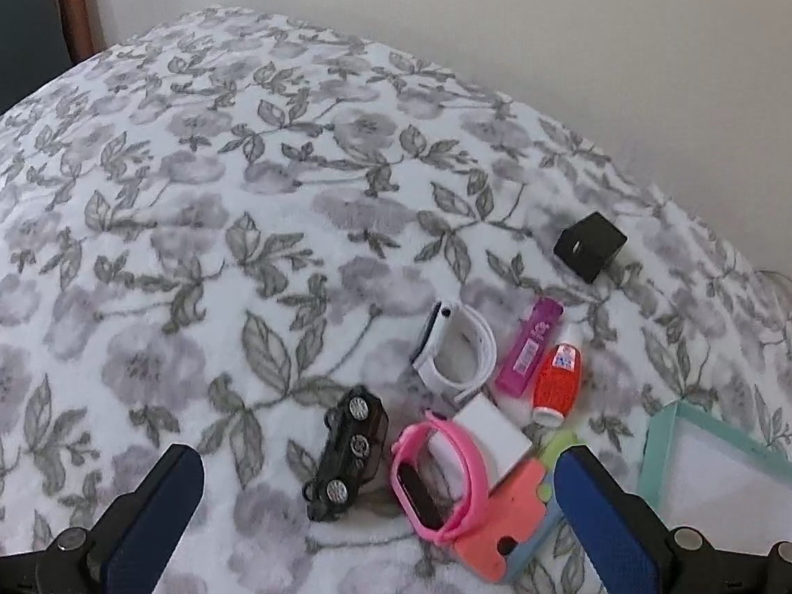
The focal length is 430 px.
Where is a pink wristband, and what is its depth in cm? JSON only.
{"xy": [406, 447], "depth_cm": 22.4}
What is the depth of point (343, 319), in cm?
28.0
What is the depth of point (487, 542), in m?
0.199
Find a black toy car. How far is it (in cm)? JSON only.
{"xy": [356, 422], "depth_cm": 21.6}
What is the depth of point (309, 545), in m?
0.209
